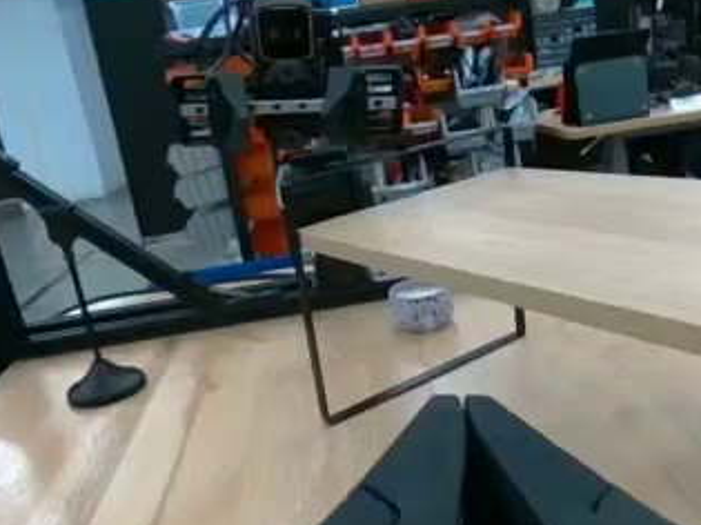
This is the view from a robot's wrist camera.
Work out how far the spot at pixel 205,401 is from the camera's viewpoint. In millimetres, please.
Around 595 millimetres.

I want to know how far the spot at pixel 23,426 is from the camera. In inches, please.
I'd say 24 inches.

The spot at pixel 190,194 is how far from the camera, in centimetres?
It's 297 centimetres away.

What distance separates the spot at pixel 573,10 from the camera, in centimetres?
Estimated at 435 centimetres.

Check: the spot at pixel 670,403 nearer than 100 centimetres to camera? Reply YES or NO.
YES.

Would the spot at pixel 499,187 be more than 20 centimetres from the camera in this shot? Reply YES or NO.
YES.

